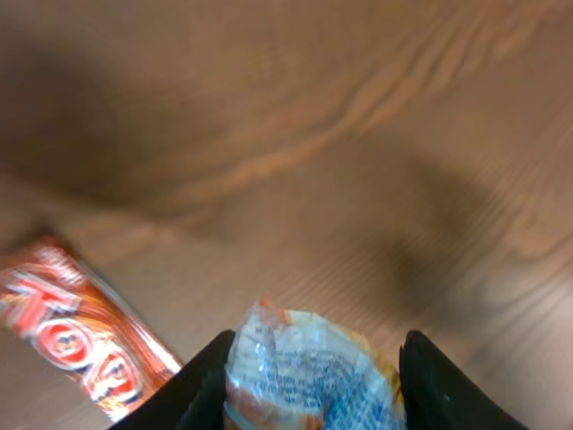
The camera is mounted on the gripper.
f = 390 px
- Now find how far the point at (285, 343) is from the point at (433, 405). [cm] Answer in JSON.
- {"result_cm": 2.8}
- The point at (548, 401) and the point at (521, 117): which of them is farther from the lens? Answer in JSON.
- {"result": "point at (521, 117)"}
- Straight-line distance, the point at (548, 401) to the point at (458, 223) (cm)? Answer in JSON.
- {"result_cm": 21.3}
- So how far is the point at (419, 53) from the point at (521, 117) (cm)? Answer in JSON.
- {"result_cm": 15.9}
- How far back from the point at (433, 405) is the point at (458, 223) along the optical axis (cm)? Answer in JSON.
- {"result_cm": 31.4}
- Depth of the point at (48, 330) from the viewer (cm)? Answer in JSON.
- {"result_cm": 22.1}
